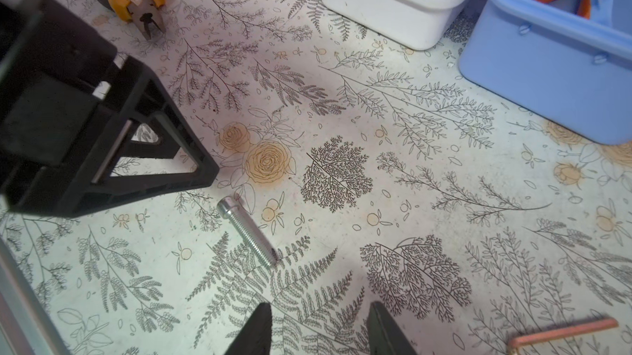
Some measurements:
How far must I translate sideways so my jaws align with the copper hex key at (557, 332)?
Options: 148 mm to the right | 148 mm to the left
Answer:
148 mm to the right
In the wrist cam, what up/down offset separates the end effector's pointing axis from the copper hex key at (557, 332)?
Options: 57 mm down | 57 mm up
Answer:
57 mm down
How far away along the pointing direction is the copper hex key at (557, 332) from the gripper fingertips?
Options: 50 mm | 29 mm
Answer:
29 mm
